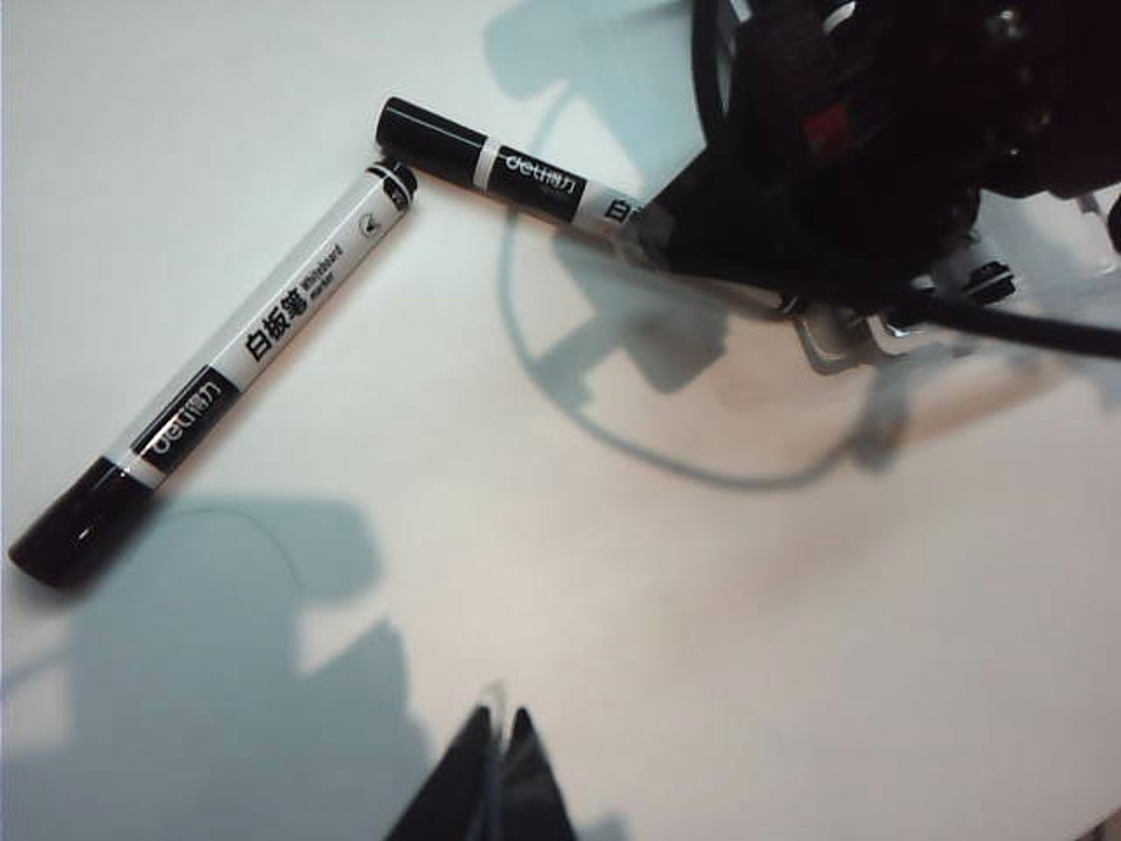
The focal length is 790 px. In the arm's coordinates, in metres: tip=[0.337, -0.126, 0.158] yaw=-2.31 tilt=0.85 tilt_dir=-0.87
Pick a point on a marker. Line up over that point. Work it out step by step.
Marker: at (76, 535)
Spot straight below the gripper: (468, 714)
Offset right in the picture ≈ -0.097 m
Offset up in the picture ≈ 0.040 m
Picture right, in the arm's axes = (cos(yaw), sin(yaw)) = (cos(-2.31), sin(-2.31)) = (-0.674, -0.739)
Picture up, in the arm's axes = (-sin(yaw), cos(yaw)) = (0.739, -0.674)
Move = offset right × picture right + offset up × picture up = -0.097 × (-0.674, -0.739) + 0.040 × (0.739, -0.674) = (0.095, 0.045) m
Target = tip + move = (0.337, -0.126) + (0.095, 0.045) = (0.432, -0.081) m
Distance to move = √(0.095² + 0.045²) = 0.105 m
Lined up before the move (within 0.02 m)? 0.105 ≥ 0.02, so no
